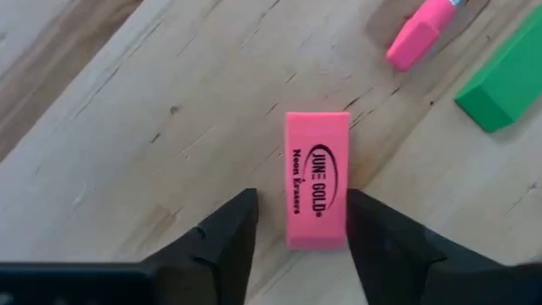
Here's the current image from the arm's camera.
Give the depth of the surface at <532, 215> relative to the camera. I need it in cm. 11.0 cm
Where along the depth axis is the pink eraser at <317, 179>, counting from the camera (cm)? 9.7 cm
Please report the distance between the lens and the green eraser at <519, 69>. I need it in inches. 3.8 in
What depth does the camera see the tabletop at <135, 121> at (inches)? 4.0 in
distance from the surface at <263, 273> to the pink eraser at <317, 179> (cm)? 4.2 cm
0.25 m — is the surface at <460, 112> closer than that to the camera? yes
